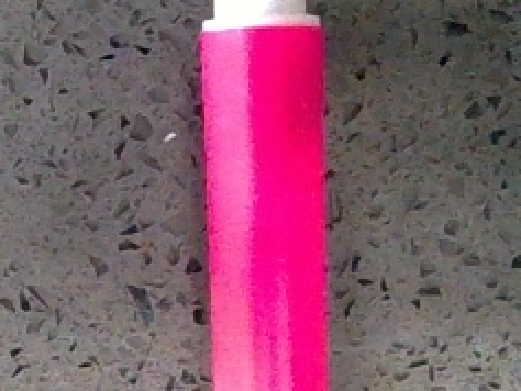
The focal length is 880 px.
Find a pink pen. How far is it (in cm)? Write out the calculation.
Position in the image: (262, 40)
Edges: (214, 336), (326, 332)
Size in pixels = √((326 - 214)² + (336 - 332)²) = 112 px
Physical size ≈ 1.4 cm
Depth = focal length · physical size / size in pixels = 880 · 1.4 / 112 = 11.0 cm
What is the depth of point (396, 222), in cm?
12.1
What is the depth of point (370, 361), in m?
0.123
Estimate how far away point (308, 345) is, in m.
0.112
